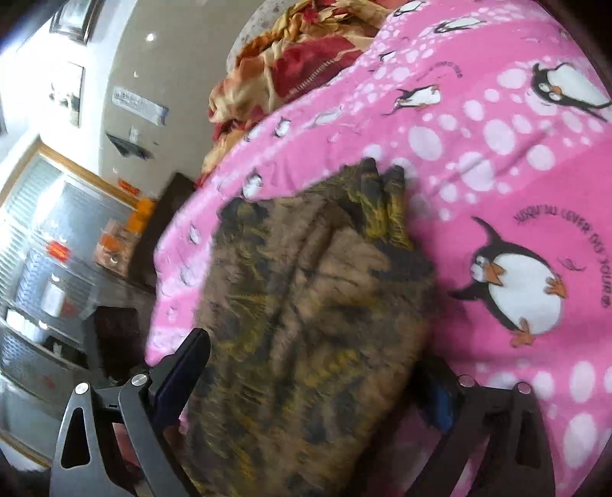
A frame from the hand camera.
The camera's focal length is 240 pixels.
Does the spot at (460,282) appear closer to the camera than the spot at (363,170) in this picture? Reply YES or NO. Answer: YES
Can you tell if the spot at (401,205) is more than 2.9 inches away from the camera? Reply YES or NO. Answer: YES
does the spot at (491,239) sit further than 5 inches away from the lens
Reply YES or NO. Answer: NO
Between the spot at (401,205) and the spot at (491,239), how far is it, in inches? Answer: 2.0 inches
